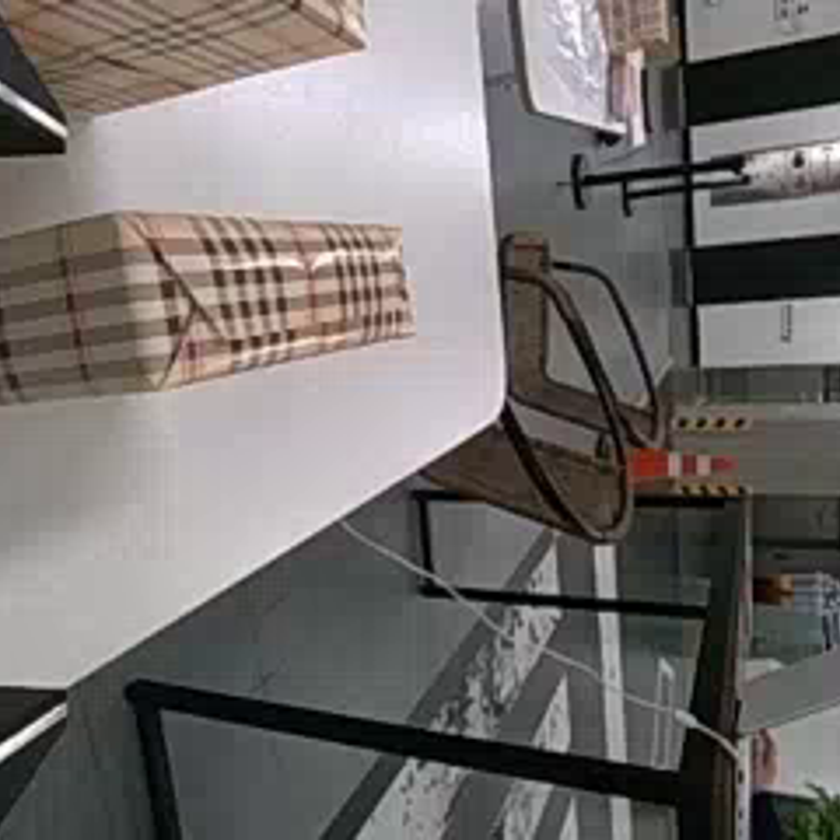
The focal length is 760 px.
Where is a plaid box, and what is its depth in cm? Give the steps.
Position in the image: (131, 302)
Edges: (92, 217), (110, 395)
Size in pixels = √((110 − 92)² + (395 − 217)²) = 179 px
Physical size ≈ 3.0 cm
Distance = focal length × physical size / size in pixels = 760 × 3.0 / 179 = 12.7 cm
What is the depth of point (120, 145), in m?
0.258
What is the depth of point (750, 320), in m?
9.515
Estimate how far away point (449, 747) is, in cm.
104.5
